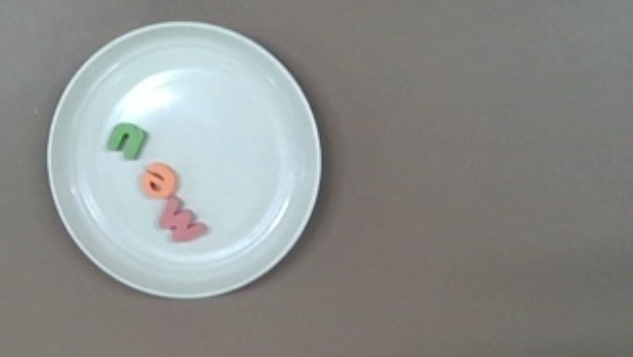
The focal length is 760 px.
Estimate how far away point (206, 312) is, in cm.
59.3
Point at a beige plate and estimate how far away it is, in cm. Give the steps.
Pixel: (243, 104)
Endpoints: (185, 22), (185, 299)
Size in the image = 299 − 22 = 277 px
Actual size ≈ 20.0 cm
Depth = focal length × actual size ÷ size in the image = 760 × 20.0 ÷ 277 = 54.9 cm
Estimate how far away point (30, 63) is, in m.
0.568
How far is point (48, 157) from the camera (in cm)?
58.0
